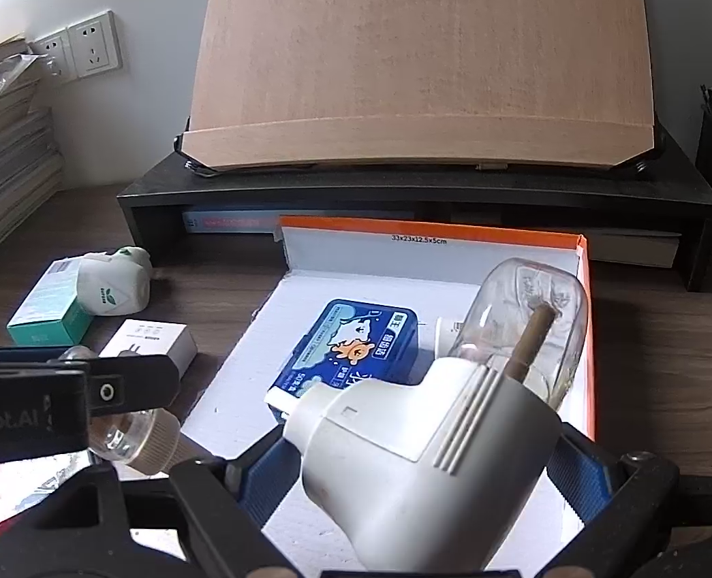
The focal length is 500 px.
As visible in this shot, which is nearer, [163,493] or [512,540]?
[163,493]

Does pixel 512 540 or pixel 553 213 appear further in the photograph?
pixel 553 213

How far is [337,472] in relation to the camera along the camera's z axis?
110 millimetres

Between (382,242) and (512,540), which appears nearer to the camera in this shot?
(512,540)

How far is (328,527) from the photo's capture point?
226 millimetres

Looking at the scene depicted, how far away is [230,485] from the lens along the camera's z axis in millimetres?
94

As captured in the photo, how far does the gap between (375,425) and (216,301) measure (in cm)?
30.9

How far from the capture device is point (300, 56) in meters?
0.396

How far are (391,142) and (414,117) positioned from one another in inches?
0.99

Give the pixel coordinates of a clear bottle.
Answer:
(527, 325)

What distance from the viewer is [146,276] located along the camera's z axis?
0.397 meters

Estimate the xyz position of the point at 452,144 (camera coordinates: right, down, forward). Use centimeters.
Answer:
(6.7, -10.3, 34.9)

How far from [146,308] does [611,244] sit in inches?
14.86

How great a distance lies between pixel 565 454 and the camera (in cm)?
10.4

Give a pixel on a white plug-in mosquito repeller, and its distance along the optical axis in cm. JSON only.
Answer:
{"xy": [423, 466], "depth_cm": 9.9}

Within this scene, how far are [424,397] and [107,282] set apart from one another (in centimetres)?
34.1

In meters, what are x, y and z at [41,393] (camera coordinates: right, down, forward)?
(-0.071, 0.022, 0.096)

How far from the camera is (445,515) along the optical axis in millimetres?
94

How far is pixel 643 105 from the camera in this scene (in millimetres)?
322
